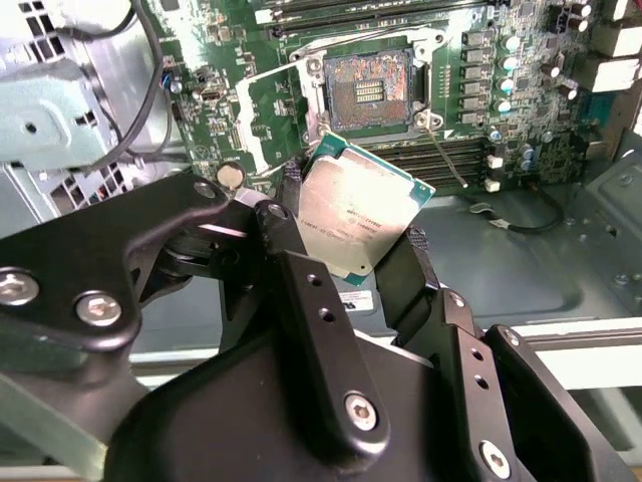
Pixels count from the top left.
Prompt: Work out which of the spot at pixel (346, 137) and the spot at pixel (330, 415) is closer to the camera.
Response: spot at pixel (330, 415)

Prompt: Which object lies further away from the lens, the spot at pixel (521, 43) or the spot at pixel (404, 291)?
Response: spot at pixel (521, 43)

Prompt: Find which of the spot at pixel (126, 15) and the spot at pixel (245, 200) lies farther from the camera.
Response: spot at pixel (126, 15)

